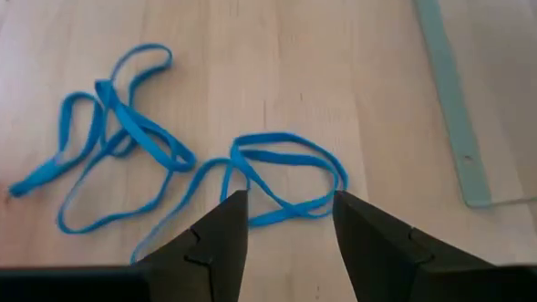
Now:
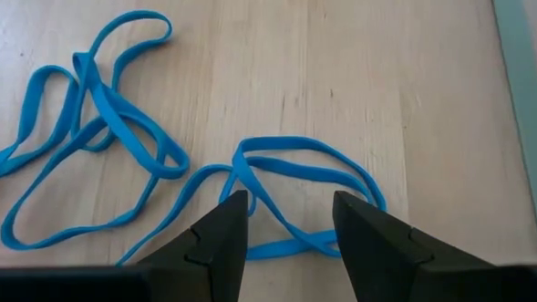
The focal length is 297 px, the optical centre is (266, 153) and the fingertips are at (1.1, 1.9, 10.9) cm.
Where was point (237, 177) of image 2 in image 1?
[234, 166]
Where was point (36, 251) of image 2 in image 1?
[83, 234]
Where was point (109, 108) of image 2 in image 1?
[131, 121]
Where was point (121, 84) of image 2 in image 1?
[135, 102]
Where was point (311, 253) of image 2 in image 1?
[296, 218]
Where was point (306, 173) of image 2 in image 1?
[289, 160]
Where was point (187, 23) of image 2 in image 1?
[183, 51]
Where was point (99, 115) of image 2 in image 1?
[122, 127]
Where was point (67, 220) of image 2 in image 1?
[103, 209]
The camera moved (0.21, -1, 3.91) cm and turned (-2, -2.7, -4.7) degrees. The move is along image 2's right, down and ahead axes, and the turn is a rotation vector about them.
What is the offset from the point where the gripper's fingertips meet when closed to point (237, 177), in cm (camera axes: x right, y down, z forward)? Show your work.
In image 1: (234, 166)
Lens distortion: small
With the camera's turn undone = (234, 166) rotated by (2, 2.7, 4.7) degrees = (248, 154)
Disparity in y = 154 - 177 = -23 px
Pixels from centre = 154 - 153 = 1 px
Depth = (focal length * move down - pixels from centre * move ahead) / disparity = (297 * (-1) - 1 * 3.91) / (-23) = (-297 - 3.91) / (-23) = -300.91 / (-23) = 13.1 cm
Right of the camera = (x - centre x) * depth / focal length = (237 - 266) * 13.1 / 297 = -1.3 cm
Down from the camera = (y - centre y) * depth / focal length = (177 - 153) * 13.1 / 297 = 1.1 cm
From the fingertips = (right, down, depth) - fingertips = (-1.3, 1.1, 13.1) - (1.1, 1.9, 10.9) = (-2.4, -0.8, 2.2) cm
Between the fingers? no
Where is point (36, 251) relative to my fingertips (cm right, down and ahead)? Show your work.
In image 1: (83, 234)
Lens distortion: small
With the camera's turn undone = (83, 234) rotated by (2, 2.7, 4.7) degrees = (98, 207)
Disparity in x = 98 - 36 = 62 px
Pixels from centre = 98 - 266 = -168 px
Depth = (focal length * move right - pixels from centre * move ahead) / disparity = (297 * 0.21 - (-168) * 3.91) / 62 = (62.37 - (-656.88)) / 62 = 719.25 / 62 = 11.6 cm
Right of the camera = (x - centre x) * depth / focal length = (36 - 266) * 11.6 / 297 = -9.0 cm
Down from the camera = (y - centre y) * depth / focal length = (251 - 153) * 11.6 / 297 = 3.8 cm
From the fingertips = (right, down, depth) - fingertips = (-9.0, 3.8, 11.6) - (1.1, 1.9, 10.9) = (-10.1, 1.9, 0.7) cm
Between the fingers? no
